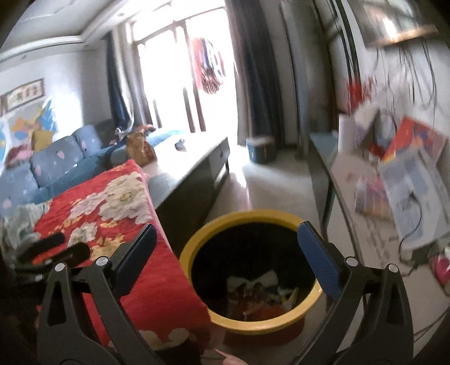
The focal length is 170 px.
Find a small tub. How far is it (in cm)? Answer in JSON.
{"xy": [260, 148], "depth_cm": 178.7}
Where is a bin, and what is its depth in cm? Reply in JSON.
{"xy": [247, 217], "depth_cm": 38.4}
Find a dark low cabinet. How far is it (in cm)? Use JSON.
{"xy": [194, 174], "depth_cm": 98.1}
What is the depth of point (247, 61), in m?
1.625
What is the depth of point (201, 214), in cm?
111.4
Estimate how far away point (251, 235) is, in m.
0.392
